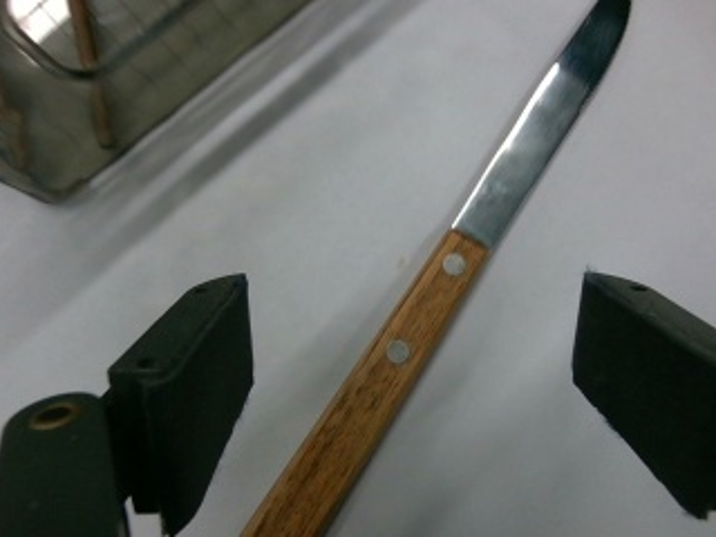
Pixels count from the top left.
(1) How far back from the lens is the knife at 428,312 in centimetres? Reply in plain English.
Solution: Roughly 12.4 centimetres from the viewpoint.
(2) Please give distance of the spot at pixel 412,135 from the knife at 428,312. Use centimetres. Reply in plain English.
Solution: roughly 5.6 centimetres
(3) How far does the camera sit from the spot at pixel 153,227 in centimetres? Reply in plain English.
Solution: Approximately 14.6 centimetres.
